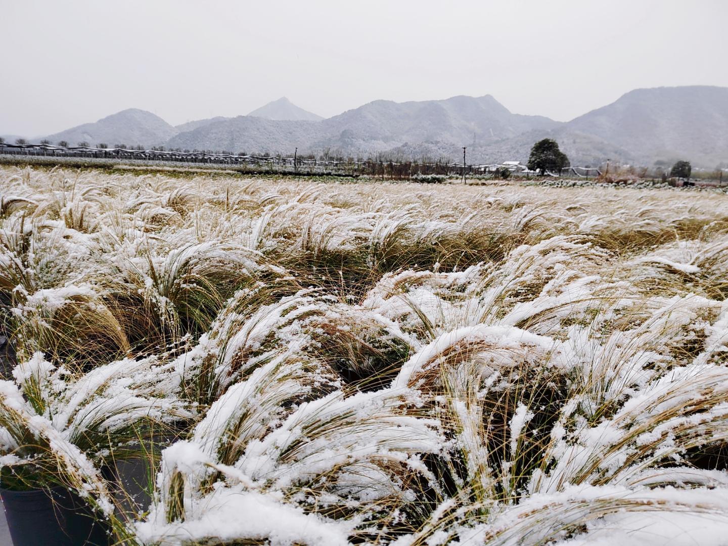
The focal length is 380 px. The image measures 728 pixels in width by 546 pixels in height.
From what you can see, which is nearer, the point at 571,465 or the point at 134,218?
the point at 571,465

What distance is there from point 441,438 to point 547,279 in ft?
5.49

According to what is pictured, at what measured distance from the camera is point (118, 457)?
46.3 inches

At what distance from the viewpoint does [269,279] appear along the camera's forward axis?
223cm

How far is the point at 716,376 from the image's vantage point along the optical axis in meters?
0.96

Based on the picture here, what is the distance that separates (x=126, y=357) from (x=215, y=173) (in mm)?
23553

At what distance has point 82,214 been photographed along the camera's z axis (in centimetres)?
345

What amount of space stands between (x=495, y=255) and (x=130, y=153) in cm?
6521

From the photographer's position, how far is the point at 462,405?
1.03m

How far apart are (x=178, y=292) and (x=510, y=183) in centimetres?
2660

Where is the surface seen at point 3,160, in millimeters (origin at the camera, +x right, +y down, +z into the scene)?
(-22503, -7027, 23672)

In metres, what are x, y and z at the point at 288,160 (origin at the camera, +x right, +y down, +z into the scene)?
(-10.54, -15.79, 53.19)

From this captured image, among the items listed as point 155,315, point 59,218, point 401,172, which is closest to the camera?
point 155,315

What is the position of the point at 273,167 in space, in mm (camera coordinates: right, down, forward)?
(-8685, -10194, 36469)

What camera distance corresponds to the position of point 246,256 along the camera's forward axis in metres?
2.32

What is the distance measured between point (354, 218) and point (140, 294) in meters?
1.64

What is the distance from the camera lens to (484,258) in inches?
127

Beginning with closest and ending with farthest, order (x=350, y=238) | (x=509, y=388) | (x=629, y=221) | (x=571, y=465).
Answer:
1. (x=571, y=465)
2. (x=509, y=388)
3. (x=350, y=238)
4. (x=629, y=221)

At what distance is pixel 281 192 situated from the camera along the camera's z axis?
7297 millimetres

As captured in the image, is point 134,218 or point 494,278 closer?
point 494,278

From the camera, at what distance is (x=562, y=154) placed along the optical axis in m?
55.3

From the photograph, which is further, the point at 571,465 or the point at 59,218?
the point at 59,218

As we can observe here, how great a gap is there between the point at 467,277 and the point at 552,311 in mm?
720
